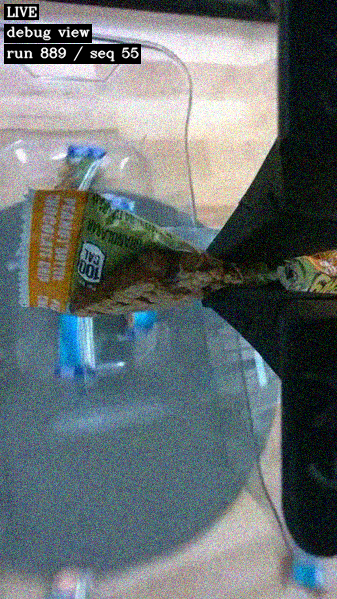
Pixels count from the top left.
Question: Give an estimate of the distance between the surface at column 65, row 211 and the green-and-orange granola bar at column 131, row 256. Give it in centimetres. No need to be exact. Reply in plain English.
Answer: 2 centimetres or so.

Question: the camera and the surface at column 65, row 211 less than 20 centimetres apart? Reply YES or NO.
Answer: YES

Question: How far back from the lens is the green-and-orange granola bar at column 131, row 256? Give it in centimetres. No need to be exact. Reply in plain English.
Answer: Estimated at 9 centimetres.

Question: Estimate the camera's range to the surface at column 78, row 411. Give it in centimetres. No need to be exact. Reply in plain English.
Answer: 29 centimetres.

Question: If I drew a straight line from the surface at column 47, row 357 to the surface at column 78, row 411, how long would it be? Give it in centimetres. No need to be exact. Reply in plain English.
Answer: About 6 centimetres.

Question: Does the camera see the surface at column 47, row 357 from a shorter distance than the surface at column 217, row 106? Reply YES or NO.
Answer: YES

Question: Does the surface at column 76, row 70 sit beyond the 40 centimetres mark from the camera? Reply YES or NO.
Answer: NO

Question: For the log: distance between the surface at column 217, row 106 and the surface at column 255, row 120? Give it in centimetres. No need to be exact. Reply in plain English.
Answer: roughly 5 centimetres

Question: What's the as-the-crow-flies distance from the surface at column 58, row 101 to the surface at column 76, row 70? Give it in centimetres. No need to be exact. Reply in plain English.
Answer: That's roughly 4 centimetres.

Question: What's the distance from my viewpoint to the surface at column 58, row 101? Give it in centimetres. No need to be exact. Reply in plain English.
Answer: That's 30 centimetres.

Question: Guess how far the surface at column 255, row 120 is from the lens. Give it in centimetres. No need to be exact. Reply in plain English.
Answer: That's 35 centimetres.

